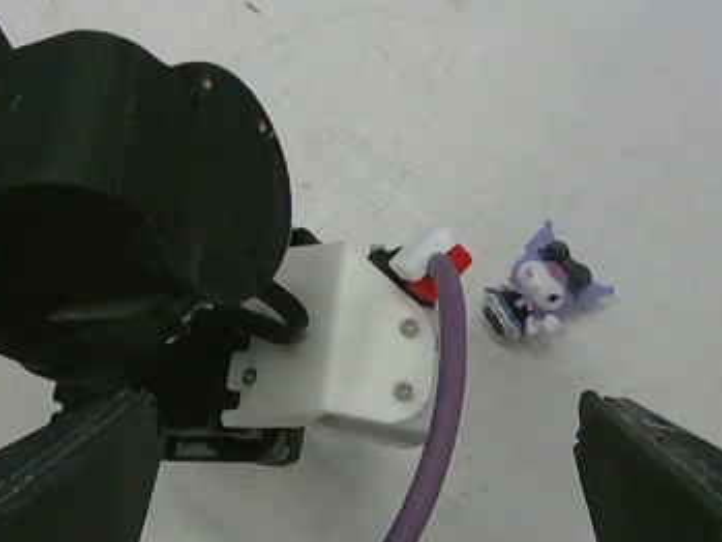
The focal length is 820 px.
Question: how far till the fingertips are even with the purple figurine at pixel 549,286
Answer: About 18.4 centimeters

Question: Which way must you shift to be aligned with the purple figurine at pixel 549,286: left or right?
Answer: Right

